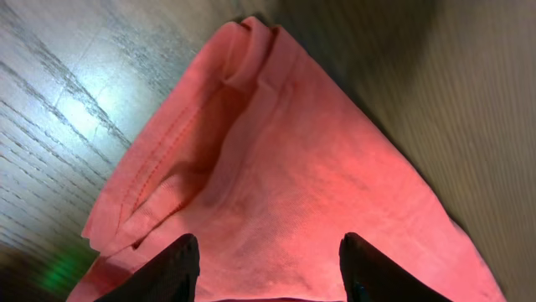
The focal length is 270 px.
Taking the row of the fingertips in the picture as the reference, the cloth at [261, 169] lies above it.
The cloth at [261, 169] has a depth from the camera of 0.164 m.
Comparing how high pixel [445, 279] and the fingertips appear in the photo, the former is lower.
